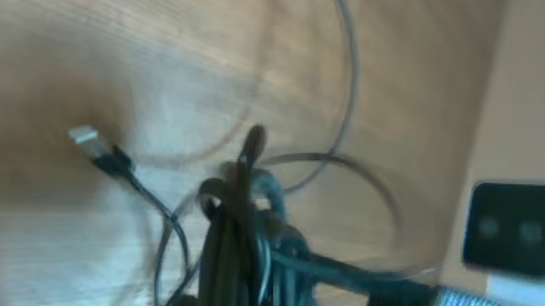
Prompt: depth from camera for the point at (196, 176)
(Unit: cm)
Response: 27.3cm

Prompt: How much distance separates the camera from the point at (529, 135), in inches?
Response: 29.1in

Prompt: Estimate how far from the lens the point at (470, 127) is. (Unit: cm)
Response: 74.2cm

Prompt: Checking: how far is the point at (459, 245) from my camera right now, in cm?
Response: 77.7cm

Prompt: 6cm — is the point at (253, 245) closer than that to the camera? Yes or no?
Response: no

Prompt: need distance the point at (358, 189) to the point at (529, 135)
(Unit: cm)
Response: 41.1cm

